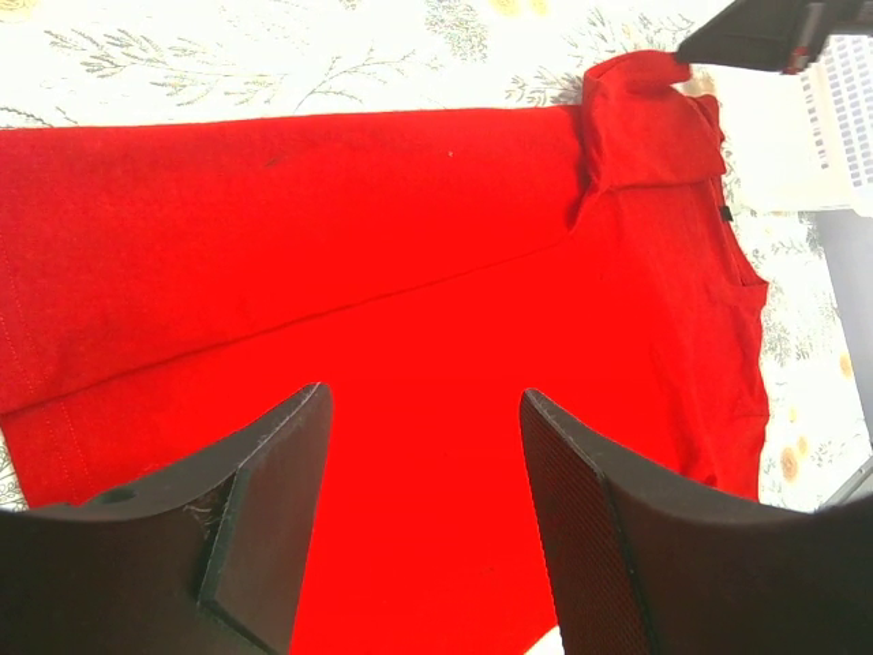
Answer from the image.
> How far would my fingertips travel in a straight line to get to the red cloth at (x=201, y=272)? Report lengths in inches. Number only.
5.9
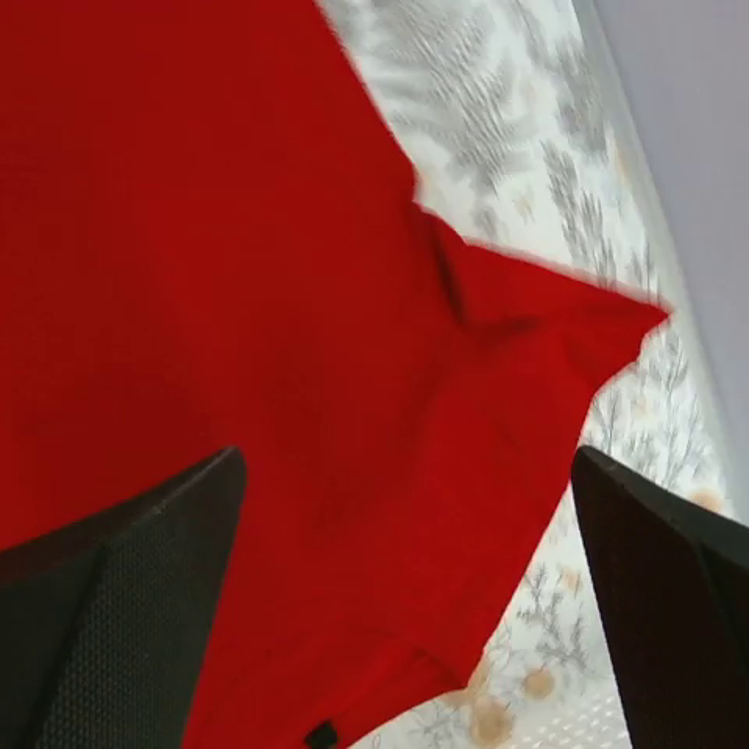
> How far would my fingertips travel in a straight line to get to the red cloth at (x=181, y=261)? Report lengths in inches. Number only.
8.9
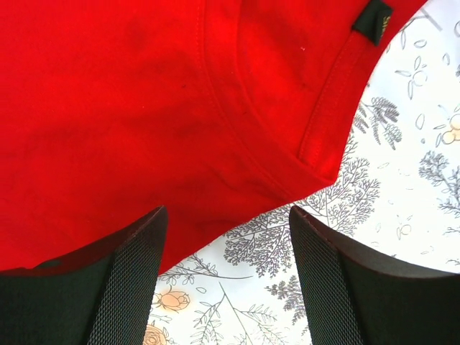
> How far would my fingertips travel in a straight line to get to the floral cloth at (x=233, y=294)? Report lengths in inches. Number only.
3.0
